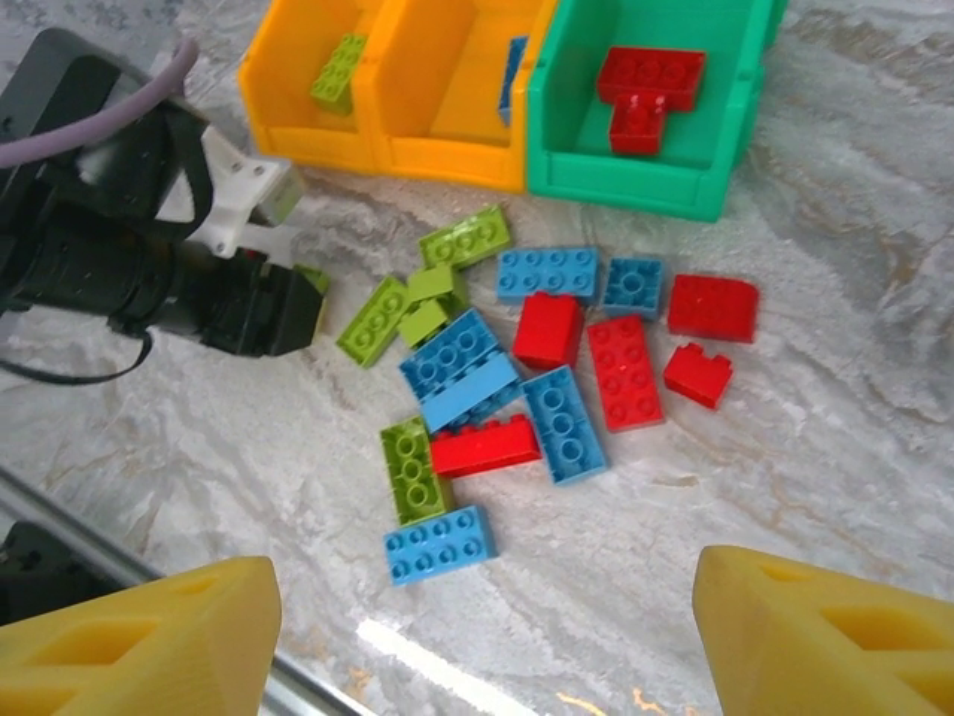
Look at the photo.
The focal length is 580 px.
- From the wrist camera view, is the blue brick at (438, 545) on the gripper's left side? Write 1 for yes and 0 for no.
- 1
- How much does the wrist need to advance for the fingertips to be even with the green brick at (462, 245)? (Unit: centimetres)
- 33.6cm
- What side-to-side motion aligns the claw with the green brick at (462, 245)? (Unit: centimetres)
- Left 1.1cm
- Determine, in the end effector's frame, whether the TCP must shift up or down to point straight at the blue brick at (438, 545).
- Down
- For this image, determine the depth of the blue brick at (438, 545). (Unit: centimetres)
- 34.5cm
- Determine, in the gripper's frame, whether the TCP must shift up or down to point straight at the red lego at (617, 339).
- Down
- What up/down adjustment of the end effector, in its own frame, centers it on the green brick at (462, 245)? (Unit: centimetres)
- Down 3.1cm
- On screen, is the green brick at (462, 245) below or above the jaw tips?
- Above
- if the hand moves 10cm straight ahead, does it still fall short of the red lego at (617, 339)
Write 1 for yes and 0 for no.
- 1
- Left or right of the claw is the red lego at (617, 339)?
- Right
